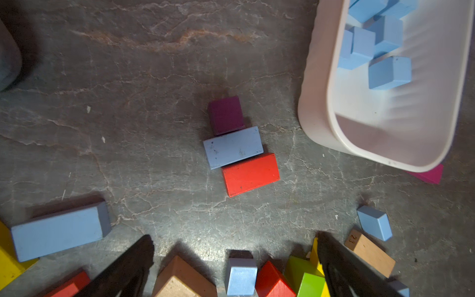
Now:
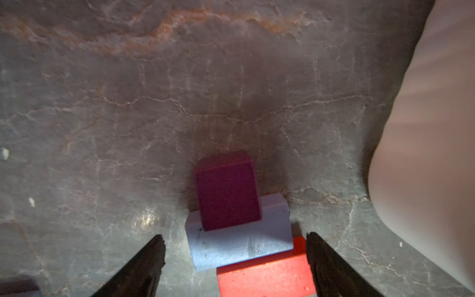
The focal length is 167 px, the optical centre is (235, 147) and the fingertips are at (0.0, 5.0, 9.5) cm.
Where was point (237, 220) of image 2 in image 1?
[233, 127]
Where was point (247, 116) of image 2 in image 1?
[231, 84]
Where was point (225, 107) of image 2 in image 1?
[219, 79]
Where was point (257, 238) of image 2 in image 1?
[244, 146]
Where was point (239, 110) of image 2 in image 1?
[226, 81]
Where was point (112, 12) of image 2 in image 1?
[155, 30]
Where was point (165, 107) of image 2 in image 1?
[185, 80]
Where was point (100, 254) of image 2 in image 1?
[147, 173]
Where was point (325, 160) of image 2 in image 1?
[275, 107]
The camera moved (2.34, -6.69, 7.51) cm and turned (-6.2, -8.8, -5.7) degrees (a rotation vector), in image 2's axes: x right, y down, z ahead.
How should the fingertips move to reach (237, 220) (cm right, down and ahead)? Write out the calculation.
Same point in image 1: (233, 127)
Lens distortion: small
Corrected for the turn = (233, 127) rotated by (6.2, 8.8, 5.7) degrees = (262, 109)
Disparity in y = 109 − 220 = -111 px
Pixels from centre = 109 − 147 = -38 px
Depth = (focal length × move down − pixels from centre × move ahead) / disparity = (167 × (-6.69) − (-38) × 7.51) / (-111) = (-1117.23 − (-285.38)) / (-111) = -831.85 / (-111) = 7.5 cm
Right of the camera ≈ 0.1 cm
Down from the camera ≈ 3.1 cm
From the fingertips = (right, down, depth) − fingertips = (0.1, 3.1, 7.5) − (0.0, 5.0, 9.5) = (0.1, -1.9, -2.0) cm
Would the fingertips close on that exact spot? no
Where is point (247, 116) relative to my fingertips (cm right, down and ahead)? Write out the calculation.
Same point in image 1: (231, 84)
Lens distortion: small, but non-square pixels can throw off triangulation
Depth by eye ≈ 10.2 cm
Right of the camera ≈ 0.7 cm
Down from the camera ≈ -1.7 cm
From the fingertips = (right, down, depth) − fingertips = (0.7, -1.7, 10.2) − (0.0, 5.0, 9.5) = (0.7, -6.7, 0.7) cm
Would the fingertips close on that exact spot? no
